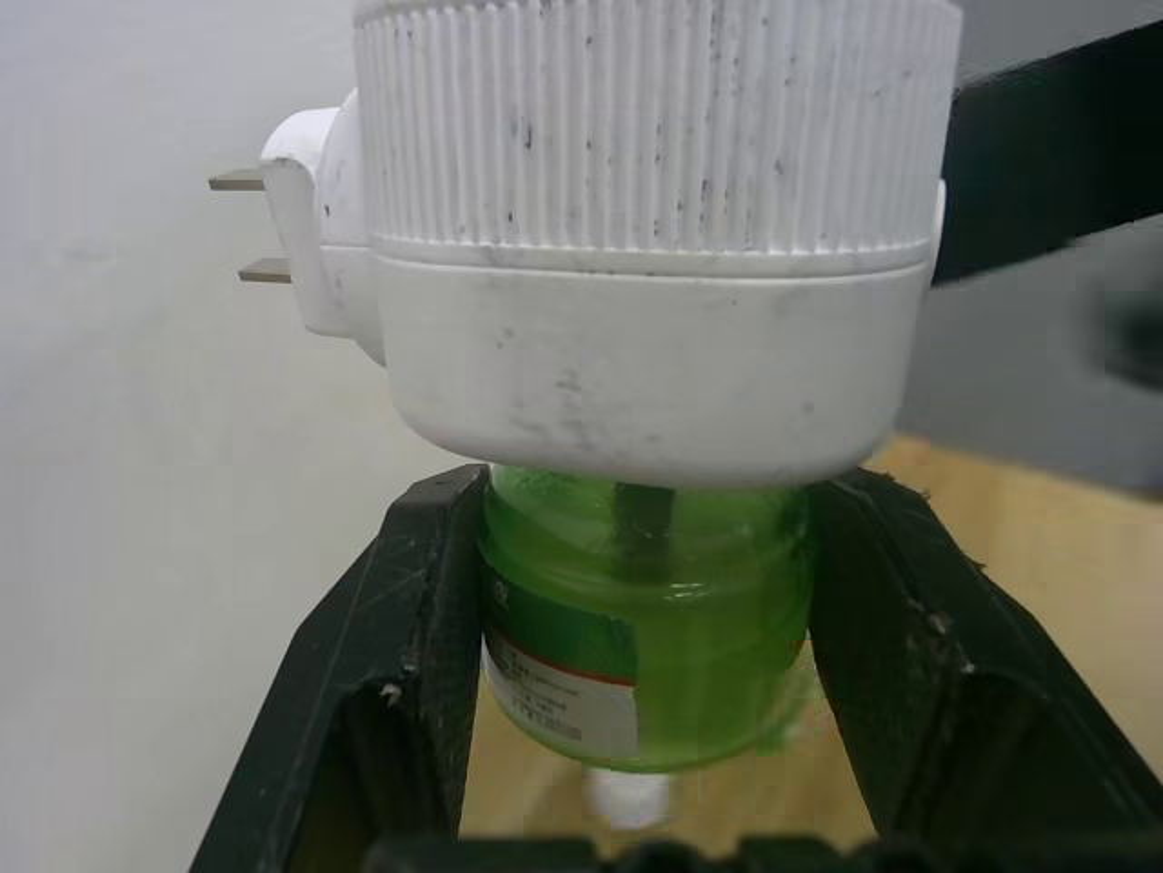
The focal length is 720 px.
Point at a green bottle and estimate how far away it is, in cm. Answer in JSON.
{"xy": [640, 628], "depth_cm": 7.3}
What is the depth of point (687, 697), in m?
0.076
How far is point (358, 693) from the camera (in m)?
0.058
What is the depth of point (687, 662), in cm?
7.5
